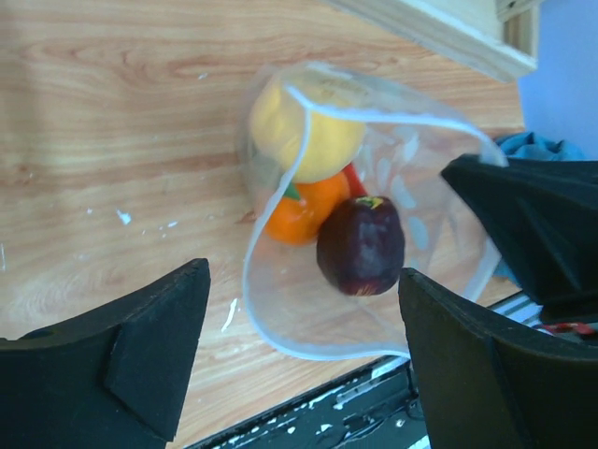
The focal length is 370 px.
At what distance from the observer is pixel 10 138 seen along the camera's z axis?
0.964ft

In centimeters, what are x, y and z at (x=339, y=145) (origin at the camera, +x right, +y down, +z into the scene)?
(2.3, -5.4, 24.2)

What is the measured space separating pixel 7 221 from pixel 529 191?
0.363 m

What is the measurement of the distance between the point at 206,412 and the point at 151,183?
228 mm

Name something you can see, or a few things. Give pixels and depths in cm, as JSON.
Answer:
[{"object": "dark purple fruit", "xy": [363, 246], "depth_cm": 27.6}]

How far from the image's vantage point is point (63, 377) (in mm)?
62

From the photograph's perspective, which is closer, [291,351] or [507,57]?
[291,351]

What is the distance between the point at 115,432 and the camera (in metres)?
0.081

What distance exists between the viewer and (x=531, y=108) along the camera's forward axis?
63.7 centimetres

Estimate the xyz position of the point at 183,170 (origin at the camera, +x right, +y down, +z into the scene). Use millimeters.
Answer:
(-118, -56, 355)

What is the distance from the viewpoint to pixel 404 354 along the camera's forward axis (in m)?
0.463

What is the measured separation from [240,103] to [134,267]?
196 millimetres

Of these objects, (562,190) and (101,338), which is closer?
(101,338)

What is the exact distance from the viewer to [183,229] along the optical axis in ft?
1.158

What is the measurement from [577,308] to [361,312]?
297 mm

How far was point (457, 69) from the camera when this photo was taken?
53.6cm

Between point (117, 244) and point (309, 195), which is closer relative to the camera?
point (309, 195)

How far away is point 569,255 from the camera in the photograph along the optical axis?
15.9 cm
